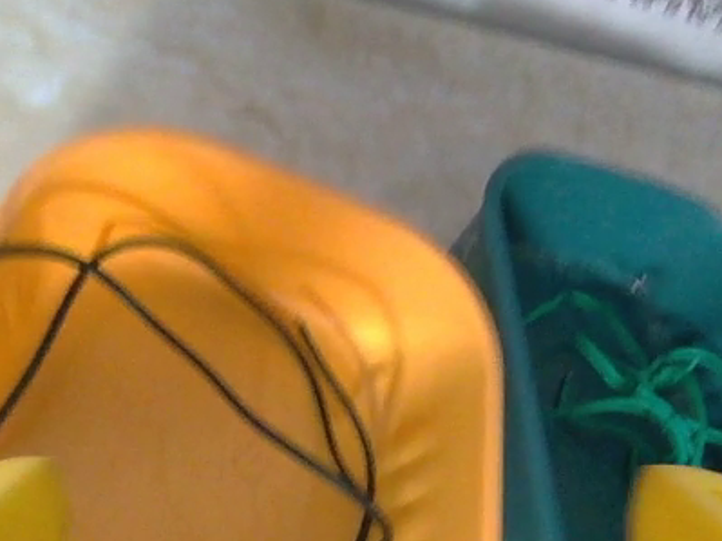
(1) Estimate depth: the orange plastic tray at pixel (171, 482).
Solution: Maybe 23.7 centimetres.
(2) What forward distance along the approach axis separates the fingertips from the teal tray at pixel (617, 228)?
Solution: 25.6 centimetres.
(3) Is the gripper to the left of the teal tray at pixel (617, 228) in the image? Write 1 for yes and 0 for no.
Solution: 1
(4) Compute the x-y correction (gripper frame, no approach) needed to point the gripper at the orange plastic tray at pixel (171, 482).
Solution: It's 5.9 centimetres left and 10.5 centimetres down.
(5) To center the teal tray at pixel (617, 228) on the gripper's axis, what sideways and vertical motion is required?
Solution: It's 13.6 centimetres right and 8.1 centimetres down.
